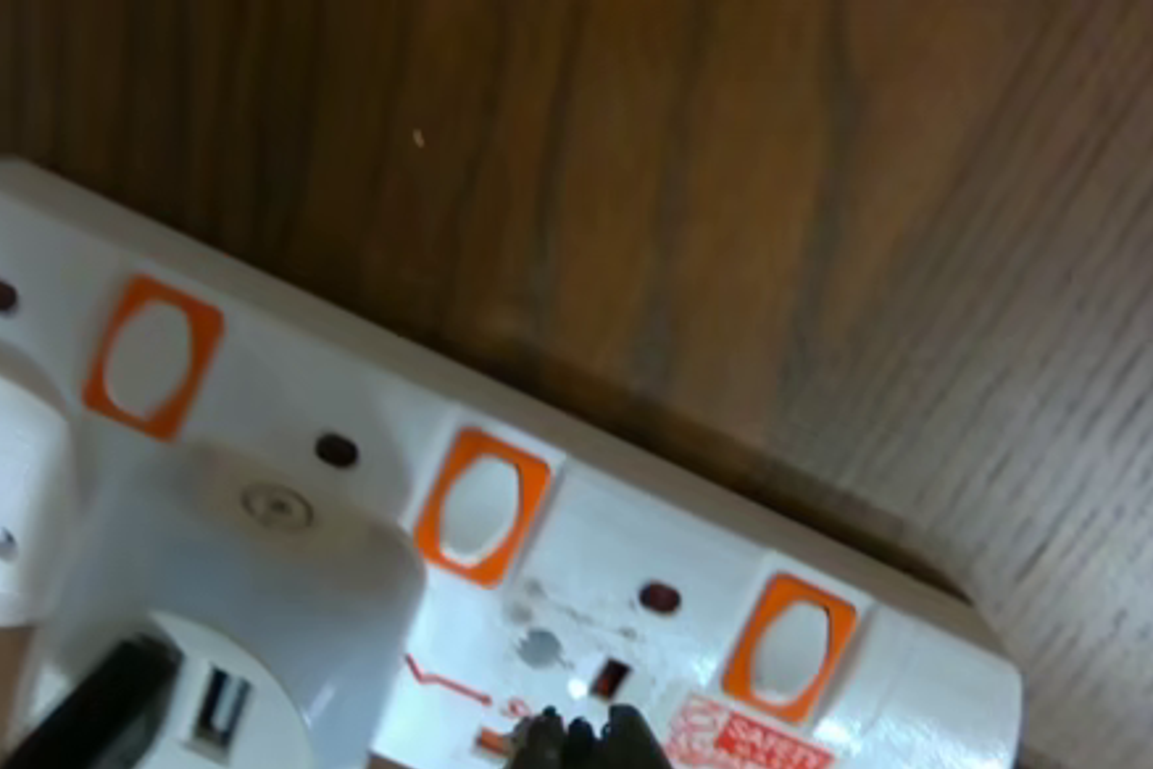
Query: How far should the jaws open to grab the orange switch near (796, 633)?
Result: Roughly 0.016 meters
Query: How far into the scene is the orange switch near (796, 633), counting from the camera?
Result: Roughly 0.134 meters
